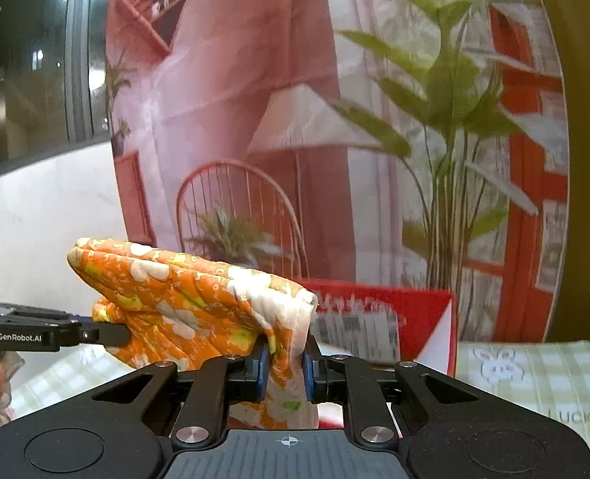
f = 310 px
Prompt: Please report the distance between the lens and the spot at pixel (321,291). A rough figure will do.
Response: 17 inches.

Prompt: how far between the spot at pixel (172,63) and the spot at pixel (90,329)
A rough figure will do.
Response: 31 inches.

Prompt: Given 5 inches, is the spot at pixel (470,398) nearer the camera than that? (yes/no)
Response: Yes.

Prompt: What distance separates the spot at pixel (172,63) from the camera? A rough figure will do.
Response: 29 inches.

